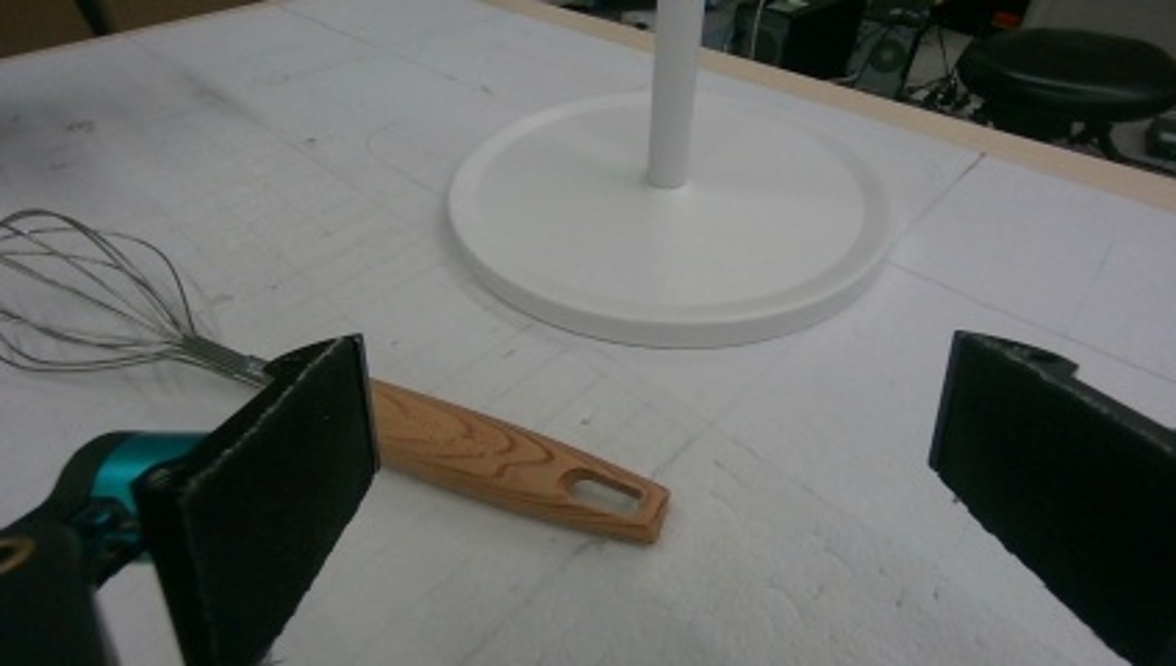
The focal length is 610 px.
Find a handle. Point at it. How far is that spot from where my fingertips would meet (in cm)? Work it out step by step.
Where the fingertips would meet: at (634, 367), depth ≈ 11.2 cm
Handle: at (514, 464), depth ≈ 16.6 cm
Forward = object depth - fingertip depth = 16.6 - 11.2 = 5.4 cm
Right of the fingertips ≈ -2.9 cm
Down from the fingertips ≈ 3.0 cm
Straight-line distance = sqrt(forward^2 + right^2 + down^2) = sqrt(5.4^2 + (-2.9)^2 + 3.0^2) = 6.8 cm
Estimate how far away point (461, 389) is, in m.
0.208
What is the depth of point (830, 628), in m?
0.148
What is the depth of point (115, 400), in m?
0.207
